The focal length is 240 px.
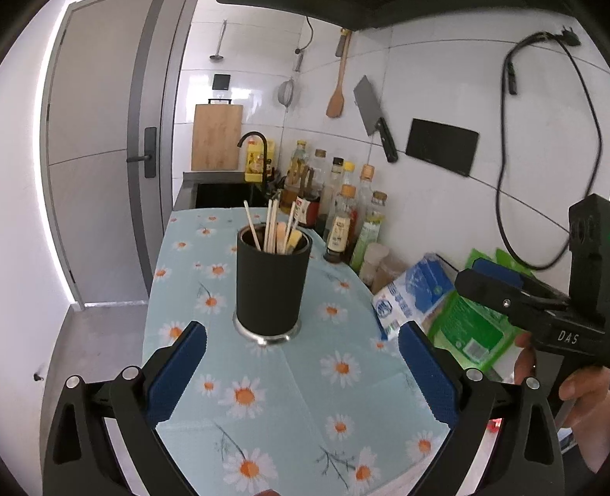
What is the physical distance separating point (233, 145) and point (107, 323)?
1.467m

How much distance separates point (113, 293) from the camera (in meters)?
1.284

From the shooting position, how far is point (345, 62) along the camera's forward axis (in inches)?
25.17

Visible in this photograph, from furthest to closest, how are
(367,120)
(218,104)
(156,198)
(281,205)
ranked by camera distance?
(156,198) → (218,104) → (281,205) → (367,120)

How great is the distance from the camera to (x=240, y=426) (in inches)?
9.09

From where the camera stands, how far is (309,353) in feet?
1.181

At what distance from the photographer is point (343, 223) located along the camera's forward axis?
0.578 metres

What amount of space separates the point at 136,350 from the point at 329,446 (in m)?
1.448

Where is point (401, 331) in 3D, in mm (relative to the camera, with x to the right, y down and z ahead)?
(47, 40, 105)

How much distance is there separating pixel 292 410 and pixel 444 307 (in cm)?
31.1

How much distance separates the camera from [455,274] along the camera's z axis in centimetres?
35.7

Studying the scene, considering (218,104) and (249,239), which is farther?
(218,104)

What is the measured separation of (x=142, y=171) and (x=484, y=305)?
1.440 metres

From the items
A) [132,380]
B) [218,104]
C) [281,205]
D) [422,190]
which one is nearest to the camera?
[132,380]

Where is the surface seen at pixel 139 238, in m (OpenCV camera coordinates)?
(-1.008, -0.070, 1.211)

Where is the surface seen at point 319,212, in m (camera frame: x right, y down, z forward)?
(0.046, -0.109, 0.732)

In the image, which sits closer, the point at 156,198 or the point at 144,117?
the point at 144,117

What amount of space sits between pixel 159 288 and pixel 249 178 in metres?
0.935

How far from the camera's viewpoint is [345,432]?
0.243 m

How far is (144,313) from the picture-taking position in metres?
1.375

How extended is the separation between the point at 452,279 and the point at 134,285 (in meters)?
1.741

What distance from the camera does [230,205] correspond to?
49.04 inches

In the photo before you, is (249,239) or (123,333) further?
(123,333)
